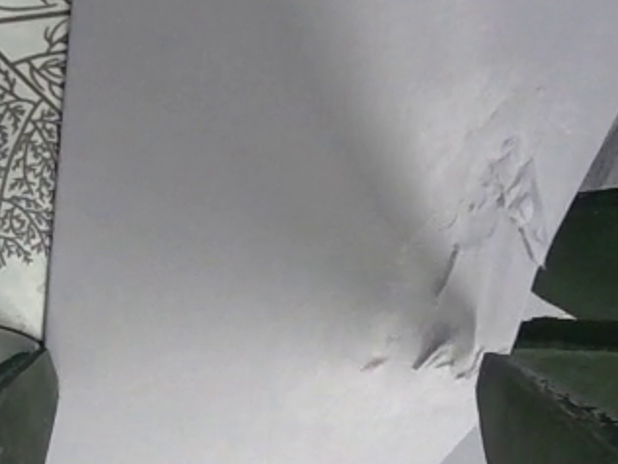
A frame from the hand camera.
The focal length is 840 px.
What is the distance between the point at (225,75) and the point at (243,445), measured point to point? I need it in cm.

Roughly 11.4 cm

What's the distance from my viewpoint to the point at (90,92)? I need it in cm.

Roughly 11.7 cm

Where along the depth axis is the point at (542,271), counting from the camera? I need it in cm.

Roughly 20.1 cm

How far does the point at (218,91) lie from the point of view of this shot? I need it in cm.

Roughly 13.0 cm

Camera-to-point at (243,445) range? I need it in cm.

Roughly 21.2 cm

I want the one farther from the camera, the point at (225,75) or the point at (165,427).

The point at (165,427)

